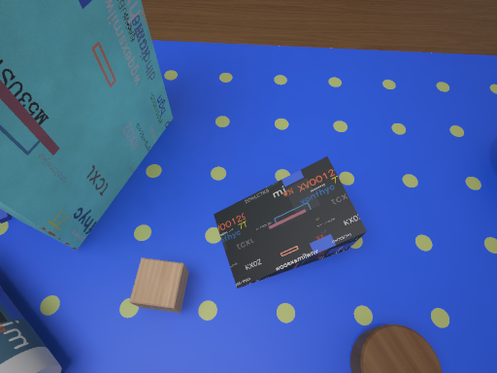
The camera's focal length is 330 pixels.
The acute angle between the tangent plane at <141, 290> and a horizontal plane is 0 degrees.
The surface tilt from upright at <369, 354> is 89 degrees.
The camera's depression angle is 63 degrees.
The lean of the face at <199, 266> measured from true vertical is 90 degrees.
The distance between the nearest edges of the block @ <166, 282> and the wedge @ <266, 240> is 3.1 centimeters.
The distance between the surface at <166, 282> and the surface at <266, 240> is 7.9 centimeters.
